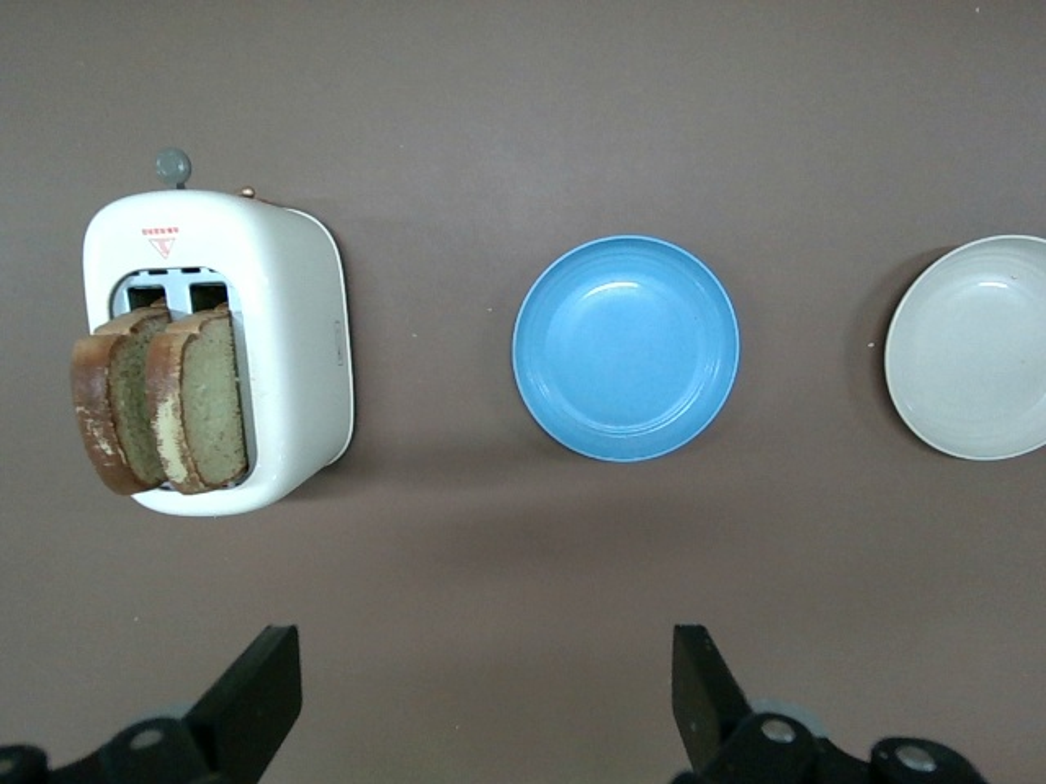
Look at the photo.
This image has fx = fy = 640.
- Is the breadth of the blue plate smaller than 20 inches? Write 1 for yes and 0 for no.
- 1
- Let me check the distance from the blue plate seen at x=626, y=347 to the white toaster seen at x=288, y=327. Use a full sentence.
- In the real scene, the blue plate and the white toaster are separated by 11.3 inches, point to point.
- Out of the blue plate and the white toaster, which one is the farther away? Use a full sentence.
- As for the blue plate and the white toaster, the farther away is the blue plate.
